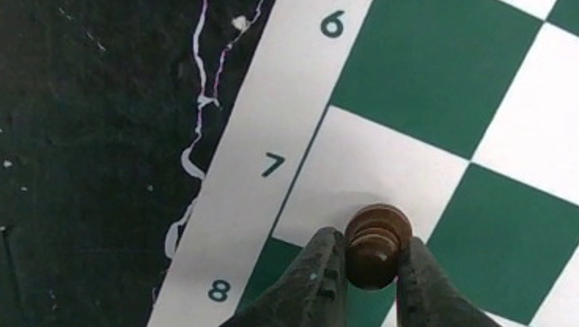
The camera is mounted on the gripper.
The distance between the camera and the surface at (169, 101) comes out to 6.3 in.
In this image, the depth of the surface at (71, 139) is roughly 6.5 in.
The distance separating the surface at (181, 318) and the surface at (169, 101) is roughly 2.3 in.
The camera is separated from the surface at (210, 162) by 6.5 in.
